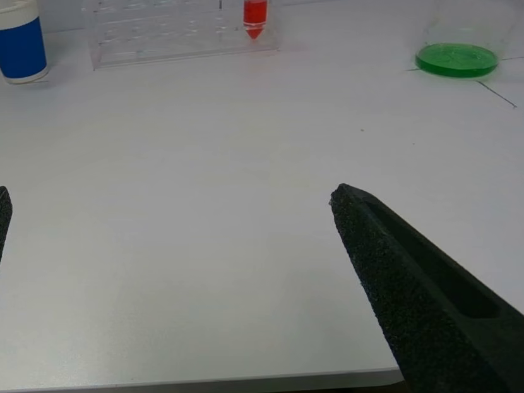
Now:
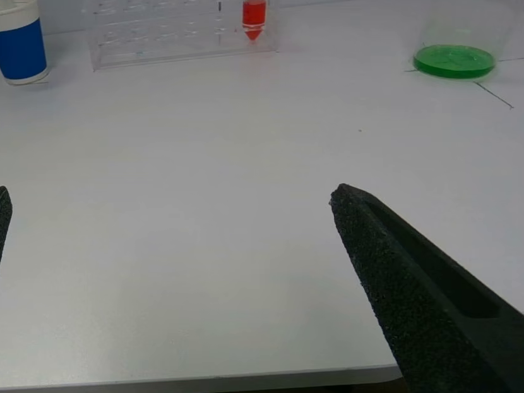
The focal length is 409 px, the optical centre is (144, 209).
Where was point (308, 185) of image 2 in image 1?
[309, 185]
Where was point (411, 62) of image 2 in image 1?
[414, 61]
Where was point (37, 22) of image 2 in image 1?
[37, 20]
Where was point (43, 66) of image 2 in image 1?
[43, 65]
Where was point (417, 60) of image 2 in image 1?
[419, 59]
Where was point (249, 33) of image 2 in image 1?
[250, 32]
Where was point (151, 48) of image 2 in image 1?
[151, 47]
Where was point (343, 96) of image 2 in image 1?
[345, 96]
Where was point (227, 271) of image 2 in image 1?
[228, 272]
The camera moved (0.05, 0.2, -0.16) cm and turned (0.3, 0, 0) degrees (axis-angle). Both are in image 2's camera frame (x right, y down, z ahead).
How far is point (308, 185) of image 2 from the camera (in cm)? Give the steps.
Same point in image 1: (309, 185)
Lens distortion: small
With the camera's turn undone = (309, 185) rotated by (-0.3, 0, 0) degrees = (309, 187)
Parallax in y = 187 − 185 = 2 px, too small to triangulate
Estimated depth ≈ 31.0 cm
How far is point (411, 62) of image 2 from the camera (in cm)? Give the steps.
Same point in image 1: (414, 61)
Lens distortion: small
With the camera's turn undone = (414, 61) rotated by (-0.3, 0, 0) degrees = (413, 63)
Parallax in x = 413 − 411 = 2 px, too small to triangulate
Estimated depth ≈ 43.2 cm
